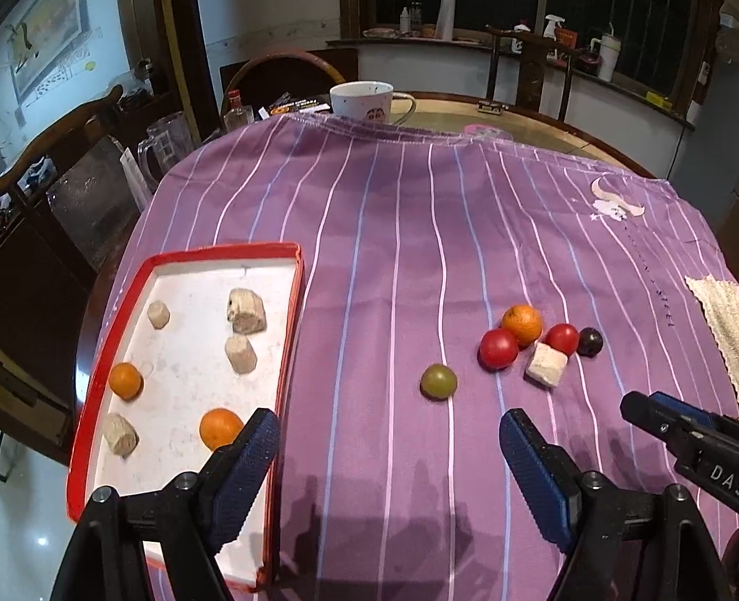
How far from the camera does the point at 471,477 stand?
19.9cm

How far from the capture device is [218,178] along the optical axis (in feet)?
1.314

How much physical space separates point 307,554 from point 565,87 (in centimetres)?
173.2

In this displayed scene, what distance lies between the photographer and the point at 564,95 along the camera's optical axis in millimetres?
1090

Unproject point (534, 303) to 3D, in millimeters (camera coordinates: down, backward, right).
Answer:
(1, -289, 159)

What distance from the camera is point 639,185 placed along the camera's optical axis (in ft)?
1.411

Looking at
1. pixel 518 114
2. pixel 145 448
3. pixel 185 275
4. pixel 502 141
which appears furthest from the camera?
pixel 518 114

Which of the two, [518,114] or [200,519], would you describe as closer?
[200,519]

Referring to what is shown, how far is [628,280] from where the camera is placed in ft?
0.987

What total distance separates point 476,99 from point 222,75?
148.4 cm

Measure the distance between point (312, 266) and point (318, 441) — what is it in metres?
0.178

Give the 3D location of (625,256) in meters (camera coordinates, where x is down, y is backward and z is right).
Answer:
(-0.063, -0.323, 0.324)

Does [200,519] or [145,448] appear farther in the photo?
[145,448]

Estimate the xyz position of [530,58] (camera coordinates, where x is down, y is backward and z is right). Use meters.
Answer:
(-1.073, -1.006, 0.667)

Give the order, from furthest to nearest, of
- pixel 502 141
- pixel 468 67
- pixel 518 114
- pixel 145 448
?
1. pixel 468 67
2. pixel 518 114
3. pixel 502 141
4. pixel 145 448

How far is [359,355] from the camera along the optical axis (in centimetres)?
26.5

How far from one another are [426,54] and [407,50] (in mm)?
89

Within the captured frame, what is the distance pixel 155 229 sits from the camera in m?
0.360

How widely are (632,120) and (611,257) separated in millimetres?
1528

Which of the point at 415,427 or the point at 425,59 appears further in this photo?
the point at 425,59

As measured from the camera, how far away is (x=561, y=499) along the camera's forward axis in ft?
0.198

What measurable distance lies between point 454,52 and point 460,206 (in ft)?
4.376

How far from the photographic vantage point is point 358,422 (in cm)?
23.0
